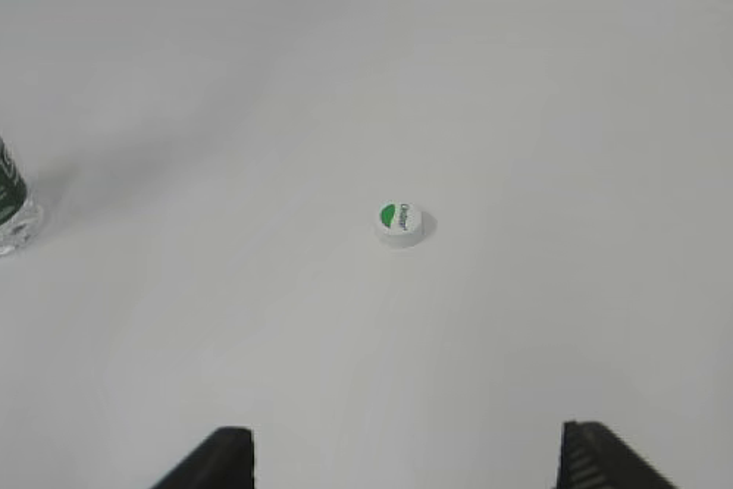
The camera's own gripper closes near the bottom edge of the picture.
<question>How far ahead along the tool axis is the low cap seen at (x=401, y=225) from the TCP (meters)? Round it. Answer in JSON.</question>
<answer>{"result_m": 0.34}</answer>
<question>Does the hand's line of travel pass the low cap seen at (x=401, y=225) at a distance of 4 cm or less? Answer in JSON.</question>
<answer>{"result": false}</answer>
